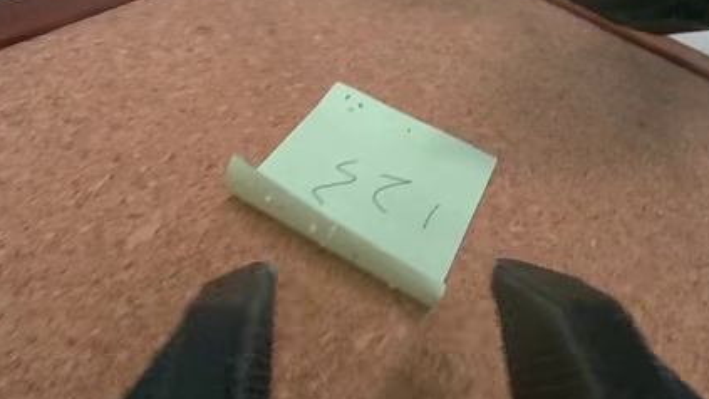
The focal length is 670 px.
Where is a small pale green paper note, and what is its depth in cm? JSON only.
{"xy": [374, 188], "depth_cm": 16.3}
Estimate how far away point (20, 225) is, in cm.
12.9
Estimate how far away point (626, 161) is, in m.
0.199
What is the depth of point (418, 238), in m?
0.154
